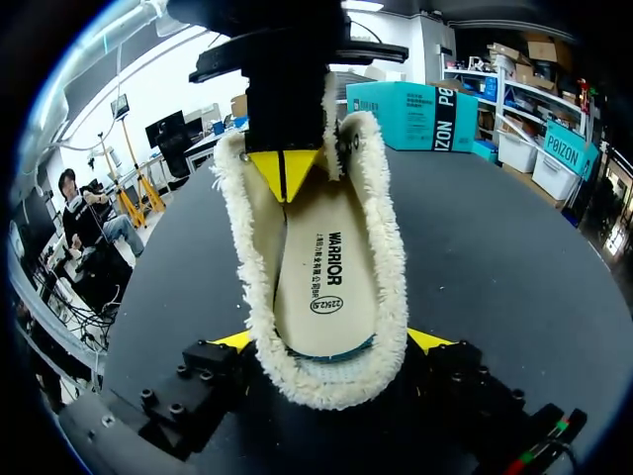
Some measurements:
Which is at a greater distance from the camera, the insole at <321, 268> or the surface at <424, 347>? Format: JSON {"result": "insole at <321, 268>"}
Which is at a greater distance from the camera, the surface at <487, 135> or the surface at <244, 194>? Format: JSON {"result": "surface at <487, 135>"}
Which is at a greater distance from the camera, the surface at <177, 323> or the surface at <445, 189>? Format: JSON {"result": "surface at <445, 189>"}
